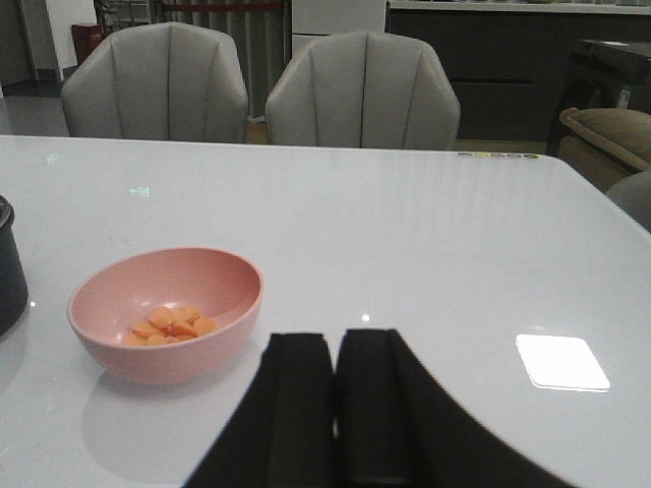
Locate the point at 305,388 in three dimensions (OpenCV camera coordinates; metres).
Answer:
(-0.003, 0.028, 0.088)

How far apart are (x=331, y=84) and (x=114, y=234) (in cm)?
84.8

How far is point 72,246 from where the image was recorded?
54.2 centimetres

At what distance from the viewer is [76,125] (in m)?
1.30

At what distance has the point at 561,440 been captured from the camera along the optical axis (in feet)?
1.06

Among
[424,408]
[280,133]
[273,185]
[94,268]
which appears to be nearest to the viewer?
[424,408]

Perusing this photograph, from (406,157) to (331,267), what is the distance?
415 millimetres

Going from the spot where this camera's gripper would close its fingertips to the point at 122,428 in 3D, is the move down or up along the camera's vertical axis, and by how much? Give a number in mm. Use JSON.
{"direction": "down", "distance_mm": 93}

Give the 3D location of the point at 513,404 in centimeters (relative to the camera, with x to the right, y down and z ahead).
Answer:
(13.2, 11.9, 35.0)

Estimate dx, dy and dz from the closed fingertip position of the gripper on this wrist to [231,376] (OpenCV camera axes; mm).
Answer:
(-70, 74, 251)

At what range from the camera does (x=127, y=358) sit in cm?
31.3

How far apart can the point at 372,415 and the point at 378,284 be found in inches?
16.09

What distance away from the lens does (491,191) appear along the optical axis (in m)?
0.72

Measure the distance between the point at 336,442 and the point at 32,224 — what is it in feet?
2.02

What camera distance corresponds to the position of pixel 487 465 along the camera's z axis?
6.9cm

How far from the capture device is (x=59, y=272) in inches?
19.40

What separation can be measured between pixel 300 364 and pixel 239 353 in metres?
0.31

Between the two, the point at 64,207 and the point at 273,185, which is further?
the point at 273,185

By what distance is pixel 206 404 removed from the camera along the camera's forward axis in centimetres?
34.2

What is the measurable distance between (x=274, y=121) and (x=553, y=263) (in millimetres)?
842

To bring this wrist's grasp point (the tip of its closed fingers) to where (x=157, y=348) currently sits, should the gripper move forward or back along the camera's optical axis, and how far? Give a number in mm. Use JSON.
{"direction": "forward", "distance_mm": 193}

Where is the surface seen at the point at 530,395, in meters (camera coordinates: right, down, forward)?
(0.147, 0.116, 0.358)

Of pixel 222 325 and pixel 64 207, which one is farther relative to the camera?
pixel 64 207

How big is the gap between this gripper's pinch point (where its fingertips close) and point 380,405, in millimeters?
33

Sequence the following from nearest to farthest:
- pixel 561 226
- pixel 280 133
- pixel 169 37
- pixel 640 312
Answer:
pixel 640 312
pixel 561 226
pixel 280 133
pixel 169 37

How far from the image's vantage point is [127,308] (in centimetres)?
37.5

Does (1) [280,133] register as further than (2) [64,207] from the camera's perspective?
Yes
